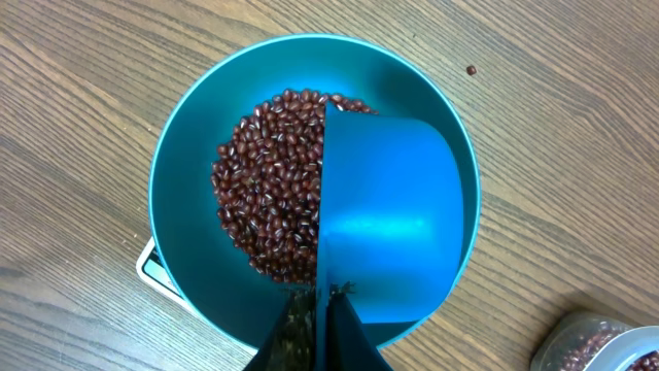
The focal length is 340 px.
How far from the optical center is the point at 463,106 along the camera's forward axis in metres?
0.26

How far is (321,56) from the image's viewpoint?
17.7cm

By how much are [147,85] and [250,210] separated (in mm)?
140

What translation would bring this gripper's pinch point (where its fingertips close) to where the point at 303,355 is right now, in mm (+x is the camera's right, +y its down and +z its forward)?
(-4, -5, -36)

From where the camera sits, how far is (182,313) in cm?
27.8

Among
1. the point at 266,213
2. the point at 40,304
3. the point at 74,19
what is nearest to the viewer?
the point at 266,213

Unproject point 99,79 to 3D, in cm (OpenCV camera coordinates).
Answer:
(-17.7, -8.1, 25.8)

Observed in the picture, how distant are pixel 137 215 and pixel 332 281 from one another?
22.8 cm

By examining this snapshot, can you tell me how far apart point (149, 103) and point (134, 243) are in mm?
114

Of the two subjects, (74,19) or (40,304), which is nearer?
(74,19)

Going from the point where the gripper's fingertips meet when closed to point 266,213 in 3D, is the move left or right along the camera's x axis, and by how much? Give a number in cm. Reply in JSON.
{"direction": "left", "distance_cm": 3.8}

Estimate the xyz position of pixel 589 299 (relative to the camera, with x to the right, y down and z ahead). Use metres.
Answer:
(0.223, 0.098, 0.280)

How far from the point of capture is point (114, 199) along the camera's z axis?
0.879ft

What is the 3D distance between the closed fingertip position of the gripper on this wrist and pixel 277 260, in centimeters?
12.6

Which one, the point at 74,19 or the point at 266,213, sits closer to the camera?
the point at 266,213

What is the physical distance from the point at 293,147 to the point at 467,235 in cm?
11.1

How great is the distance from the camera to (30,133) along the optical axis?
26.2 cm

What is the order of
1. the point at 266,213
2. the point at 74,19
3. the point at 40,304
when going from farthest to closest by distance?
the point at 40,304, the point at 74,19, the point at 266,213

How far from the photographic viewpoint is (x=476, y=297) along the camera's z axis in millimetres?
279

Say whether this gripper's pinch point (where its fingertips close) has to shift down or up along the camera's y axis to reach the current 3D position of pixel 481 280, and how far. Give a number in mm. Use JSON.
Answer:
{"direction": "down", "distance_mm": 46}

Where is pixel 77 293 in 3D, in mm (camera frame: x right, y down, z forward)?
(-207, 91, 275)

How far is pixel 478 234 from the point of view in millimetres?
274

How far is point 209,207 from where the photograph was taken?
21.0 centimetres

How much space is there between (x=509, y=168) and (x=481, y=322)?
131 mm

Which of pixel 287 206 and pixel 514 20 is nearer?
pixel 287 206

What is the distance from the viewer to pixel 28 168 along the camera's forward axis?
265mm

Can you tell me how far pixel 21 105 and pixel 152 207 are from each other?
194 mm
